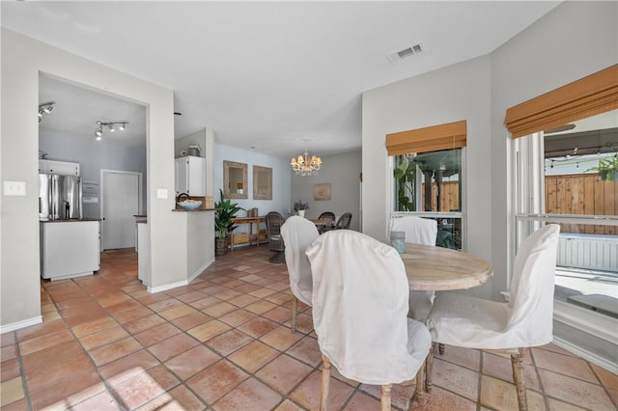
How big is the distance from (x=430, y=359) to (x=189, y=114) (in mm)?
4366

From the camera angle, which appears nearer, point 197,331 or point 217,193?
point 197,331

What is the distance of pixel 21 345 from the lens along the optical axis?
1.81 m

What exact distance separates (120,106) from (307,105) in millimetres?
2734

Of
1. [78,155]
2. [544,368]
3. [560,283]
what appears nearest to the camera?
[544,368]

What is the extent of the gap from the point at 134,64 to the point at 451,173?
363cm

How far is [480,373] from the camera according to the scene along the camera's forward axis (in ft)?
5.03

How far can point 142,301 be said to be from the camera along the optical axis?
8.63 ft

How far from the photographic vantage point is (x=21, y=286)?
208 cm

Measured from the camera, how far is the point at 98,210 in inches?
211

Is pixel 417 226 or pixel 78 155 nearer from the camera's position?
pixel 417 226

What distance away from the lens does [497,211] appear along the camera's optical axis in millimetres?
2328

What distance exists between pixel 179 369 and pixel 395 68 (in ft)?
10.8

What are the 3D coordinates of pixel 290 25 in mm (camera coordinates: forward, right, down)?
(1979, -154, -1477)

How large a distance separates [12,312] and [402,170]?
405cm

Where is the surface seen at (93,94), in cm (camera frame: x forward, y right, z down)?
(314, -281, -145)

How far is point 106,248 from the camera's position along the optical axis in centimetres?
551

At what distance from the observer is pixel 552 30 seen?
6.09ft

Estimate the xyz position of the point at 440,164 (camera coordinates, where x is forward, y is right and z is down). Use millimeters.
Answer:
(2861, 1563, -487)

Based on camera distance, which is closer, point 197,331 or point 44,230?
point 197,331

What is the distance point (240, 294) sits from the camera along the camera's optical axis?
2836 millimetres

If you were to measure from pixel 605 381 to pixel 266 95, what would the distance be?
13.0ft

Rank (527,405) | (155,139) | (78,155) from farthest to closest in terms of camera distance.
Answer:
(78,155), (155,139), (527,405)
